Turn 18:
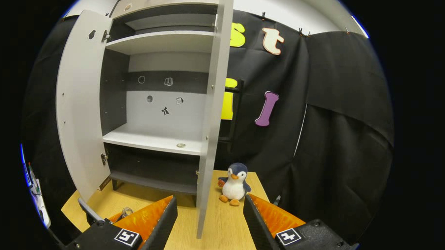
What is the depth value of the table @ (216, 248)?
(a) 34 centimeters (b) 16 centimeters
a
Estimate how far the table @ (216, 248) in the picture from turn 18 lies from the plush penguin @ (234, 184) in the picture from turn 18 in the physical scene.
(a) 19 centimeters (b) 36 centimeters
b
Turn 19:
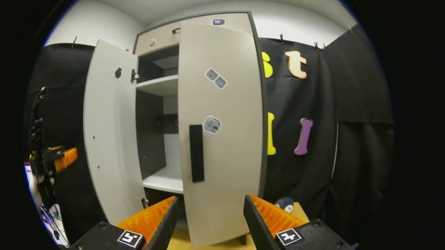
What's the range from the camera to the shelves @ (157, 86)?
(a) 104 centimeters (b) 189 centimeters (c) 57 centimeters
c
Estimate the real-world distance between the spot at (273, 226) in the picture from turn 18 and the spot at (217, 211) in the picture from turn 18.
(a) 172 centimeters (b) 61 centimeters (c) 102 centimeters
b
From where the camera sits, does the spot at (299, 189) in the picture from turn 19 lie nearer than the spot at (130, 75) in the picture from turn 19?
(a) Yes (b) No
b
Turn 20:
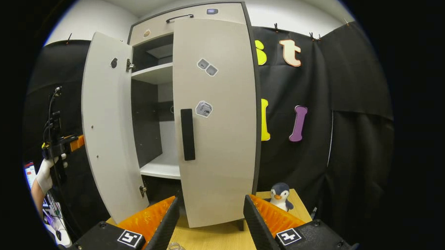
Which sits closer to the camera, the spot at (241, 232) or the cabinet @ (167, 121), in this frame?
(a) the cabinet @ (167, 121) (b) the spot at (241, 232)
b
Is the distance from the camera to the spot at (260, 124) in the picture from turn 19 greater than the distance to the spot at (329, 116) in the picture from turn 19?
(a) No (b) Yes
a
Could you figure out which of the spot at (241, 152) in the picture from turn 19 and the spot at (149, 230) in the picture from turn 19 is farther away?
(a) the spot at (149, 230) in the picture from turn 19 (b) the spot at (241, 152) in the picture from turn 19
b
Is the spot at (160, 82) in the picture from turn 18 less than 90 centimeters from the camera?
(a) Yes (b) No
a
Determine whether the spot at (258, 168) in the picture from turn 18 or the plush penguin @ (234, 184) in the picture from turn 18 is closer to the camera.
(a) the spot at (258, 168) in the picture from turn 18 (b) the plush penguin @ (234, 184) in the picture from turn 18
b
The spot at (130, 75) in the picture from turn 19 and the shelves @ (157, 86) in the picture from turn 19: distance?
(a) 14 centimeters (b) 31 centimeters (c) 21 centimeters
a
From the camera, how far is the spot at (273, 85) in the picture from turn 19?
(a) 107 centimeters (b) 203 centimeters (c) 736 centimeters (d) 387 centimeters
a
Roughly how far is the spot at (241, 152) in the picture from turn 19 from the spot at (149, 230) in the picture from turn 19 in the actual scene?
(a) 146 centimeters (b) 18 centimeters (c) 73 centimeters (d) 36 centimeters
d
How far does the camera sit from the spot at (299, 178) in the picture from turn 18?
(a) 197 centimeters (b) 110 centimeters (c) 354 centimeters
b
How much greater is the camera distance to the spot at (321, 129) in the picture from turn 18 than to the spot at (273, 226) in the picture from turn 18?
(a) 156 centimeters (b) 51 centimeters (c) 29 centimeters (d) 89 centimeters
d
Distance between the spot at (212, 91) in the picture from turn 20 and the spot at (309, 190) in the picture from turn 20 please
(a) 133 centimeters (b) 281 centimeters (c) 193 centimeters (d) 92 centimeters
a
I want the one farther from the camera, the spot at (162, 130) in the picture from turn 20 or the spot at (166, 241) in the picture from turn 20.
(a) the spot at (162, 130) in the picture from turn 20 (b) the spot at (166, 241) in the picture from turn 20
a
